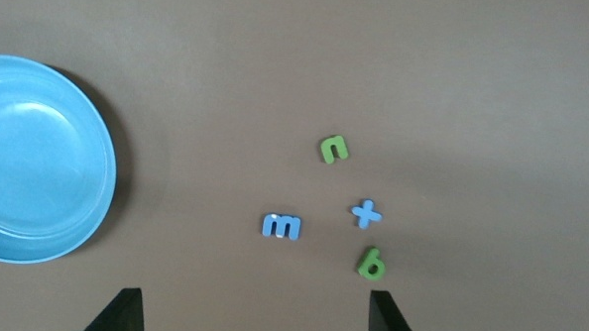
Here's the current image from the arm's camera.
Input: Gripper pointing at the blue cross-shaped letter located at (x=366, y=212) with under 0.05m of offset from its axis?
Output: No
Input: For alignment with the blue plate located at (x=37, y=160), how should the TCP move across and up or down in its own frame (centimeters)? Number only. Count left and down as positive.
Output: 23.0, -5.0
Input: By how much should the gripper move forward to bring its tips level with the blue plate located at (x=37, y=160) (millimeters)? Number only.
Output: 217
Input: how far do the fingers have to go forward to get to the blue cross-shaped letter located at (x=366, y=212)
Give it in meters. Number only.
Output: 0.222
